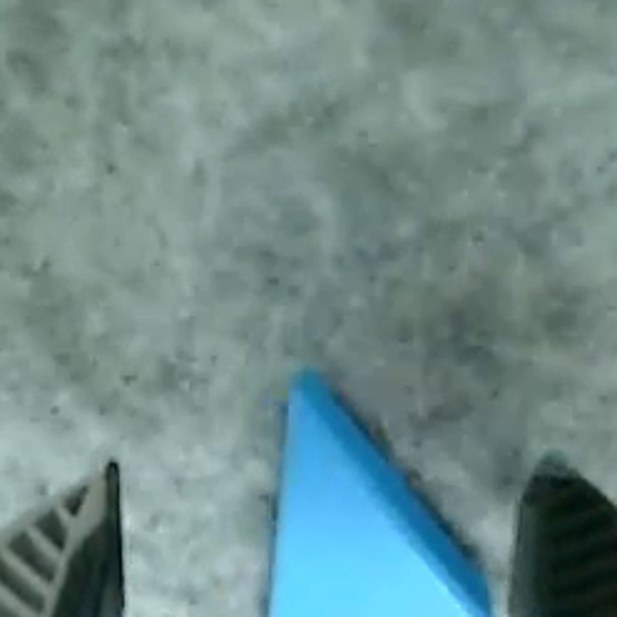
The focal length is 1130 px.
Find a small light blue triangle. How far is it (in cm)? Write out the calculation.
Position in the image: (354, 580)
Edge pixels: (272, 559), (485, 579)
Span in pixels = √((485 − 272)² + (579 − 559)²) = 214 px
Real span ≈ 2.4 cm
Distance from the camera = focal length × real span / span in pixels = 1130 × 2.4 / 214 = 12.7 cm
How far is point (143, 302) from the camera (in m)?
0.126
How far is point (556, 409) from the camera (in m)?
0.120
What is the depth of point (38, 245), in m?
0.127
